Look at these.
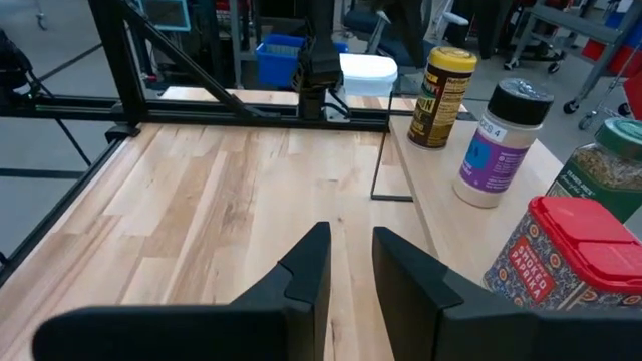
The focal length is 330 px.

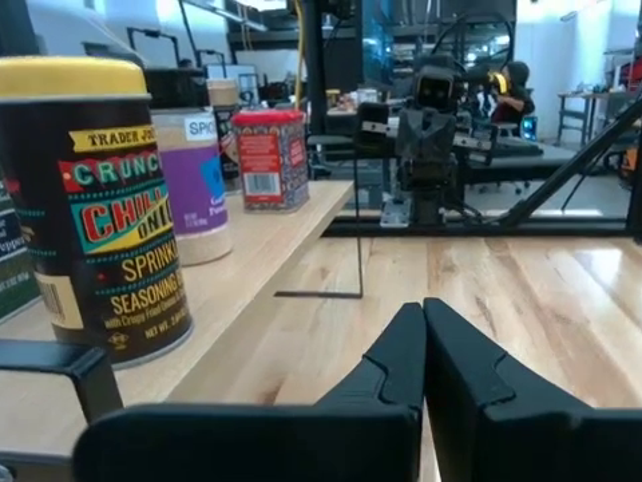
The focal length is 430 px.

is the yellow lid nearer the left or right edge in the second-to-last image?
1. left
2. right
2

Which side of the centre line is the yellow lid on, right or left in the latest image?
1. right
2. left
2

